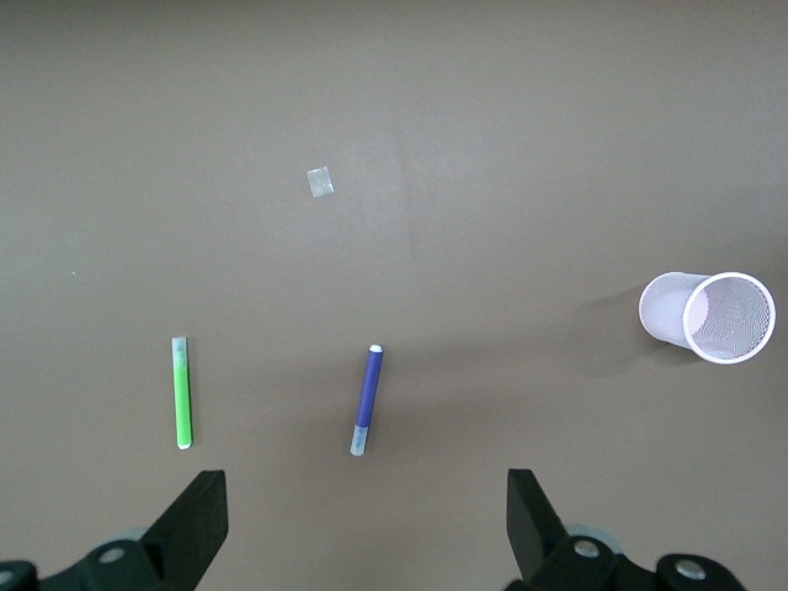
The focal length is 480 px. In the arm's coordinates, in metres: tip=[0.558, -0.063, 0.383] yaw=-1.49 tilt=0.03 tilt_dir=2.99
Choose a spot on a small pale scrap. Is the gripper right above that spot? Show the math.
Small pale scrap: at (318, 177)
Where the gripper would land: (391, 315)
Error right in the picture ≈ -0.077 m
Error up in the picture ≈ 0.154 m
Picture right, in the arm's axes = (cos(yaw), sin(yaw)) = (cos(-1.49), sin(-1.49)) = (0.081, -0.997)
Picture up, in the arm's axes = (-sin(yaw), cos(yaw)) = (0.997, 0.081)
Move = error right · picture right + error up · picture up = -0.077 · (0.081, -0.997) + 0.154 · (0.997, 0.081) = (0.147, 0.089) m
Target = tip + move = (0.558, -0.063) + (0.147, 0.089) = (0.705, 0.026) m
Length of the move = √(0.147² + 0.089²) = 0.172 m
Lined up (within 0.02 m)? 0.172 ≥ 0.02, so no
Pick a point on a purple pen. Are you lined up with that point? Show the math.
Purple pen: at (376, 351)
Where the gripper would land: (391, 315)
Error right in the picture ≈ -0.018 m
Error up in the picture ≈ -0.039 m
Picture right, in the arm's axes = (cos(yaw), sin(yaw)) = (cos(-1.49), sin(-1.49)) = (0.081, -0.997)
Picture up, in the arm's axes = (-sin(yaw), cos(yaw)) = (0.997, 0.081)
Move = error right · picture right + error up · picture up = -0.018 · (0.081, -0.997) + (-0.039) · (0.997, 0.081) = (-0.040, 0.015) m
Target = tip + move = (0.558, -0.063) + (-0.040, 0.015) = (0.518, -0.048) m
Length of the move = √((-0.040)² + 0.015²) = 0.043 m
Lined up (within 0.02 m)? 0.043 ≥ 0.02, so no
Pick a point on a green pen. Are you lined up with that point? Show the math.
Green pen: at (179, 344)
Where the gripper would land: (391, 315)
Error right in the picture ≈ -0.239 m
Error up in the picture ≈ -0.026 m
Picture right, in the arm's axes = (cos(yaw), sin(yaw)) = (cos(-1.49), sin(-1.49)) = (0.081, -0.997)
Picture up, in the arm's axes = (-sin(yaw), cos(yaw)) = (0.997, 0.081)
Move = error right · picture right + error up · picture up = -0.239 · (0.081, -0.997) + (-0.026) · (0.997, 0.081) = (-0.045, 0.236) m
Target = tip + move = (0.558, -0.063) + (-0.045, 0.236) = (0.513, 0.173) m
Length of the move = √((-0.045)² + 0.236²) = 0.240 m
Lined up (within 0.02 m)? 0.240 ≥ 0.02, so no
